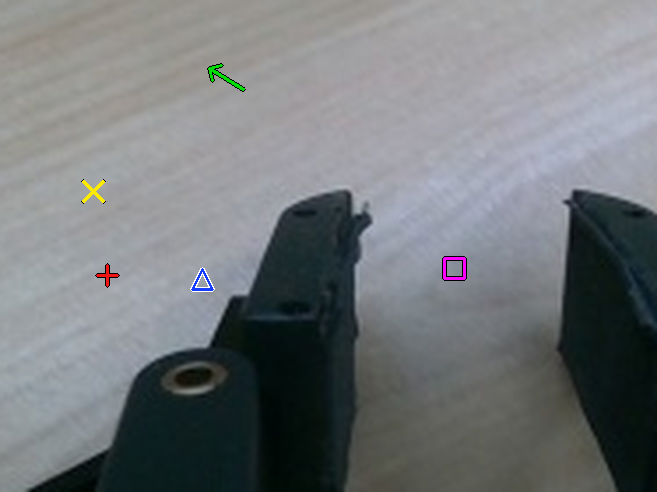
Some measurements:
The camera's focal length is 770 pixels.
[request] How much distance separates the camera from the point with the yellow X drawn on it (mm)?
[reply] 128 millimeters.
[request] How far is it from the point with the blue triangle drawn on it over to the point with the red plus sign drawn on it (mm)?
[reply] 15 millimeters.
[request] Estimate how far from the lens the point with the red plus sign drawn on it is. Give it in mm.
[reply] 121 millimeters.
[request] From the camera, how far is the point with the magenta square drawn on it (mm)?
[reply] 117 millimeters.
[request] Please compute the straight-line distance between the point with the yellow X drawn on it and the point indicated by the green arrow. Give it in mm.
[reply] 30 millimeters.
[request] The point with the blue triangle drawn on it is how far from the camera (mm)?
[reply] 119 millimeters.
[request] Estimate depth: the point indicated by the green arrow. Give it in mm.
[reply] 137 millimeters.
